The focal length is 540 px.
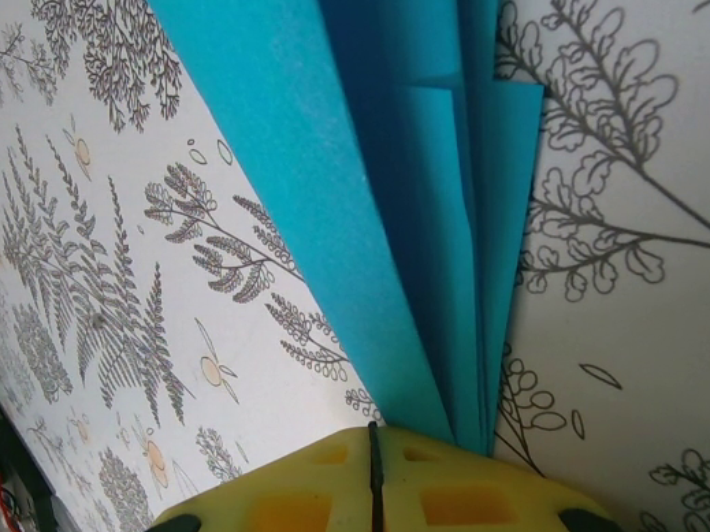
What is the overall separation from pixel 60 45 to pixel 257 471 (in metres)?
0.129

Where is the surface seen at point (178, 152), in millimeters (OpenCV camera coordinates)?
(-38, -25, 115)

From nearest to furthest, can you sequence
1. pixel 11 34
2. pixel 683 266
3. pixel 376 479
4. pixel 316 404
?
pixel 683 266 < pixel 376 479 < pixel 316 404 < pixel 11 34

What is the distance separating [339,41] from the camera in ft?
0.195

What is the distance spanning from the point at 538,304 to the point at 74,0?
0.132m

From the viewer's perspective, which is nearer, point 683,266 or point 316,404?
point 683,266

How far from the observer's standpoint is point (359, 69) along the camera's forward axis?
2.39 inches

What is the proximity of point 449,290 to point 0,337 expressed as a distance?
333 mm

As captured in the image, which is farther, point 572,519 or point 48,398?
point 48,398

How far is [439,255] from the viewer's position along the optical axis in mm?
69

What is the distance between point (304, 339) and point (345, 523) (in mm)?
44

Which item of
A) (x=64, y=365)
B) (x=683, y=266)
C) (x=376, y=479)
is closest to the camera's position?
(x=683, y=266)

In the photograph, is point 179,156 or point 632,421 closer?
point 632,421

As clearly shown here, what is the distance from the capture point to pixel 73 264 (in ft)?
0.612

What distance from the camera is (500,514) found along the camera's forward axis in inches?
2.72

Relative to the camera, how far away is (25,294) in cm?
24.7

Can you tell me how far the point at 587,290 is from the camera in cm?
6.0

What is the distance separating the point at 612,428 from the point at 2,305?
1.034ft

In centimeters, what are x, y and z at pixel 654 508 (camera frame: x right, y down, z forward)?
(3.5, 2.9, 6.2)

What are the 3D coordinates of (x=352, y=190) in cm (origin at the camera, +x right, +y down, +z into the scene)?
(0.0, -1.0, 6.8)

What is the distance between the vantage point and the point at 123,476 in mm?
216

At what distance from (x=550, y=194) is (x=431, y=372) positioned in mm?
30

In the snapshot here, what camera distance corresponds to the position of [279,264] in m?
0.101
